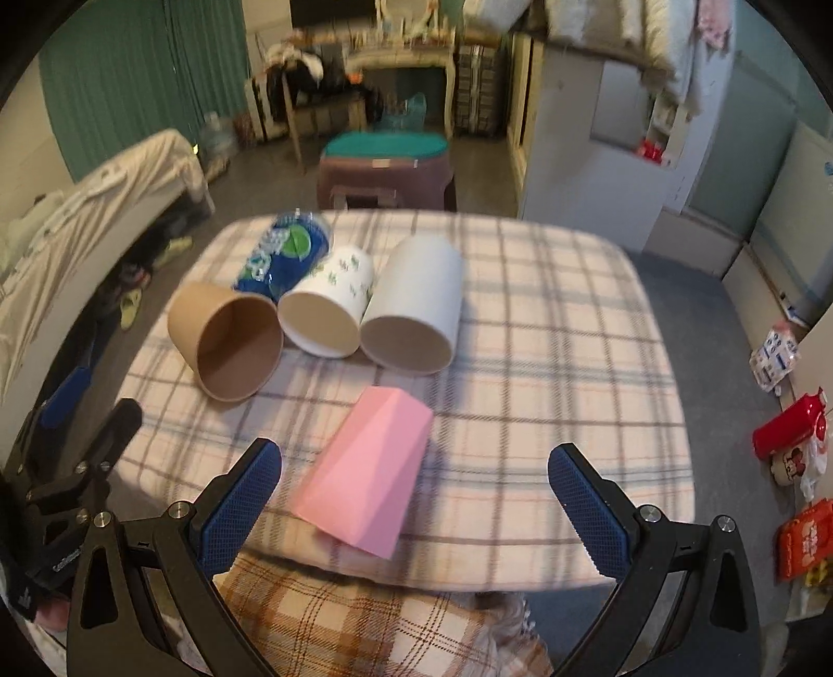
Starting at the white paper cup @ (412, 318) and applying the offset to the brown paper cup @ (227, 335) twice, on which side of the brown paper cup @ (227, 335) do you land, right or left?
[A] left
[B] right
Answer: [A]
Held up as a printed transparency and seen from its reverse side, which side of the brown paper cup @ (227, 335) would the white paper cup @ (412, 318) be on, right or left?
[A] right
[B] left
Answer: [B]
